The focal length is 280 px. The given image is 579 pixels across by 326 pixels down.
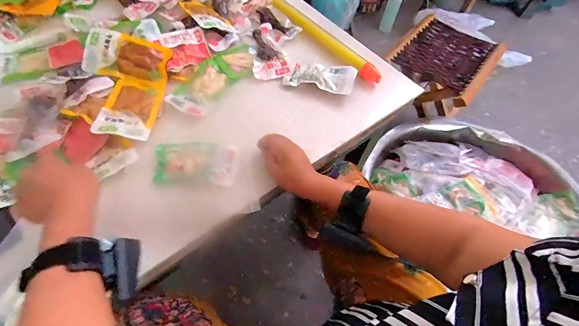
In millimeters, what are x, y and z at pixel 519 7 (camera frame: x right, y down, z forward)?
(1207, -814, 1484)

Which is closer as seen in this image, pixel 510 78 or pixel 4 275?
pixel 4 275

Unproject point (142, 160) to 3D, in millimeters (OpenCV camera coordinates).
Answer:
(-233, -4, 447)

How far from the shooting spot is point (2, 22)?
1.805 feet

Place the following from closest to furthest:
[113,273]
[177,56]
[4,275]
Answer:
1. [113,273]
2. [4,275]
3. [177,56]

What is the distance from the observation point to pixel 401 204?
368mm

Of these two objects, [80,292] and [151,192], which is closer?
[80,292]

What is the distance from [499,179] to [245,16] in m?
0.829

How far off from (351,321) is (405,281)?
10.7cm

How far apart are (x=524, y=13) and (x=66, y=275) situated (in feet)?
6.986

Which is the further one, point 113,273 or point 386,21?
point 386,21

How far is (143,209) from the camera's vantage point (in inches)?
17.05

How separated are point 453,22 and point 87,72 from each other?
149.0 centimetres

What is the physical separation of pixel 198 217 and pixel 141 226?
0.274ft

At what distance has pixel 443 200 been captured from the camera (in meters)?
0.771

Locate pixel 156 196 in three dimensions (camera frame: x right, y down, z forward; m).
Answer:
(-0.206, 0.051, 0.439)

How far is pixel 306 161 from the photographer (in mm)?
435

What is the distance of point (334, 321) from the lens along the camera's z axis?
1.304 ft

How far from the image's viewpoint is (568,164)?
1.070 m

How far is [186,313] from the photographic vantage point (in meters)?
0.415

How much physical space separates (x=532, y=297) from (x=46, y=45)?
85.6cm

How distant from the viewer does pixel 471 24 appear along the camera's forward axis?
55.75 inches

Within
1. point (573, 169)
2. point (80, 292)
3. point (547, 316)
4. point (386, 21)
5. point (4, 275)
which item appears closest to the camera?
point (547, 316)
